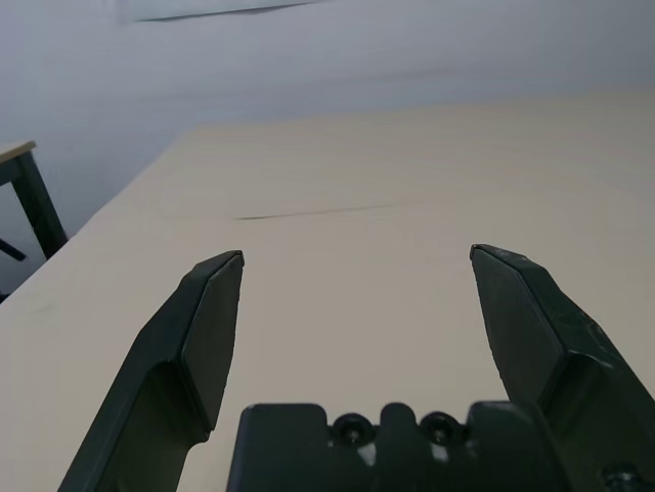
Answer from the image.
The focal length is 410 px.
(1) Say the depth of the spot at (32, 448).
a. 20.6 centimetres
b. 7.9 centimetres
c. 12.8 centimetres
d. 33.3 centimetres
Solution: a
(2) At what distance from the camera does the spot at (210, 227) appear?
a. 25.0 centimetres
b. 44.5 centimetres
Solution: b
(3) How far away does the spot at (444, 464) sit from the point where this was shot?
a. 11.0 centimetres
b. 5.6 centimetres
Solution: b
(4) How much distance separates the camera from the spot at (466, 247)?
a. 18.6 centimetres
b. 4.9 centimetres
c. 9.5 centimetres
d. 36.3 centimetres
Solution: d
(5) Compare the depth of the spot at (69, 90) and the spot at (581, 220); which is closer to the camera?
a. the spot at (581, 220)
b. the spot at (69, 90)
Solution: a
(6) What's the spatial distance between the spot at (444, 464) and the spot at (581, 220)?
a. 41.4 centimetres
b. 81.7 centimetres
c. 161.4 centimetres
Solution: a
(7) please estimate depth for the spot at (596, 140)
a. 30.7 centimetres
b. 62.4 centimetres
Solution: b
